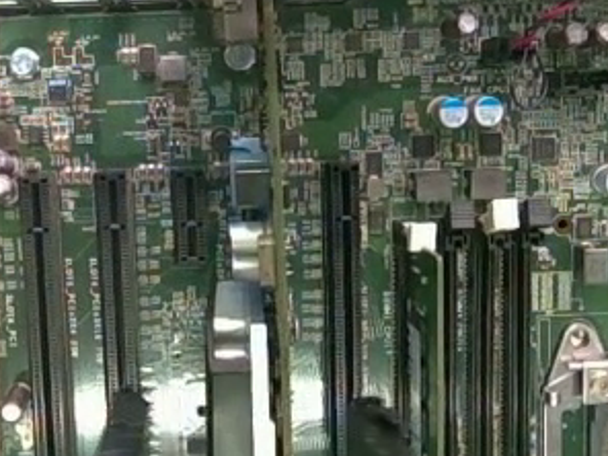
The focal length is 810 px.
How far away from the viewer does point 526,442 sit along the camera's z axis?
24.2 centimetres

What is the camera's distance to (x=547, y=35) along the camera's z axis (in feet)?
0.73

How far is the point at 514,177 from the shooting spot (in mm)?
231

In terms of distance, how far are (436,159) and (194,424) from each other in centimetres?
10.0

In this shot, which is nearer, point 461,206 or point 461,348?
point 461,206

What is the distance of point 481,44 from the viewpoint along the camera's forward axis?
222 mm

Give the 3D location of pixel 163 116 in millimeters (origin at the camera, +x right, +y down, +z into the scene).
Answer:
(-38, -31, 217)

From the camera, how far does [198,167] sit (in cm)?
21.8

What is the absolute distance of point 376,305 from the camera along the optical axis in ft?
0.76

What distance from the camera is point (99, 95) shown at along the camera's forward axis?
21.4 cm

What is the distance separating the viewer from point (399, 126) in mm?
225

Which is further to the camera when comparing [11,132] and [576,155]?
[576,155]

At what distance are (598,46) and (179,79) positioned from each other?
11.4cm

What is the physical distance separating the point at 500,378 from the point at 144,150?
0.389 feet

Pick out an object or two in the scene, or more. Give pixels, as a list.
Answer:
- gpu [247, 348]

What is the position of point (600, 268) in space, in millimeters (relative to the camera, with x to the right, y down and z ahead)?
(81, 11, 235)

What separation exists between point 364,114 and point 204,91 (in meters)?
0.04
